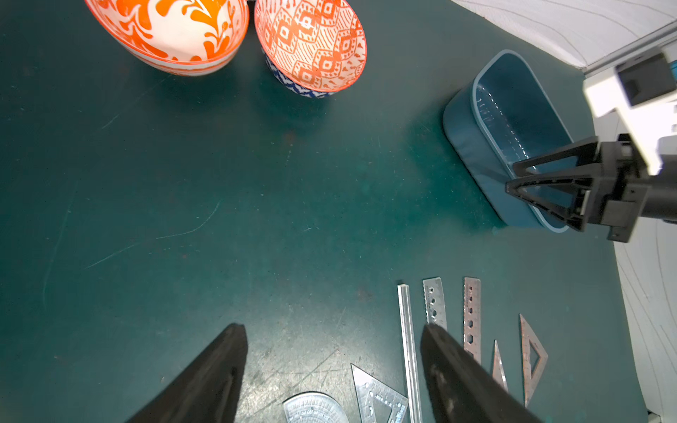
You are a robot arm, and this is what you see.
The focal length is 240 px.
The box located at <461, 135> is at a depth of 34 cm.
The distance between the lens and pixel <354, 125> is 30 cm.
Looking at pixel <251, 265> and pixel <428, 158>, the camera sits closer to pixel <251, 265>.
